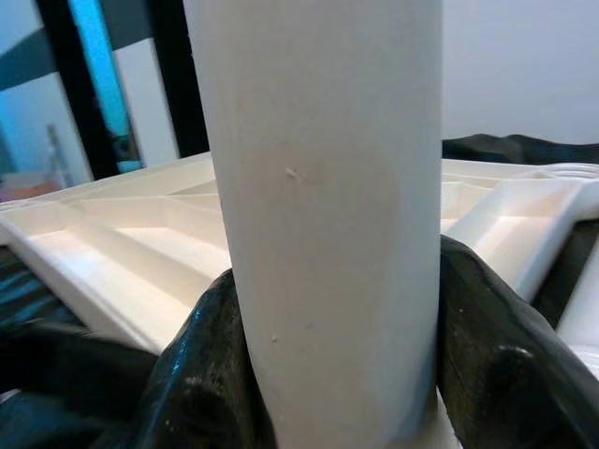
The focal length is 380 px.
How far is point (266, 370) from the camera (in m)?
0.06
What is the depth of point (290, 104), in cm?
5.4
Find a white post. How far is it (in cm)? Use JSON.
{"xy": [319, 89], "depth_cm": 5.3}
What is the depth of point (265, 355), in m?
0.06
